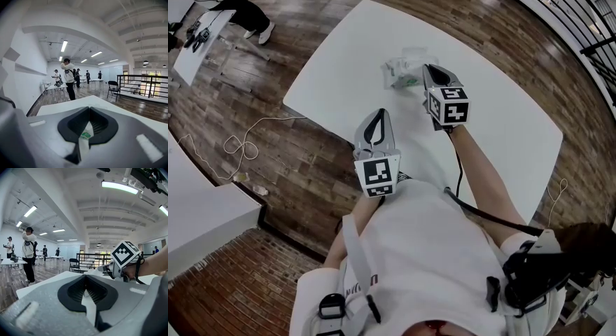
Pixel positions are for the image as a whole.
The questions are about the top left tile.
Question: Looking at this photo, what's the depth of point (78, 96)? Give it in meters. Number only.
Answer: 2.57

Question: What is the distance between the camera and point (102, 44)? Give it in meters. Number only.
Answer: 1.34

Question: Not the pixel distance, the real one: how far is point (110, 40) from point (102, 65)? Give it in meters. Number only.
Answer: 3.90

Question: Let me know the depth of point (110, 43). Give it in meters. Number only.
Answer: 1.40

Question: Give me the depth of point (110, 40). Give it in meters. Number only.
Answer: 1.37

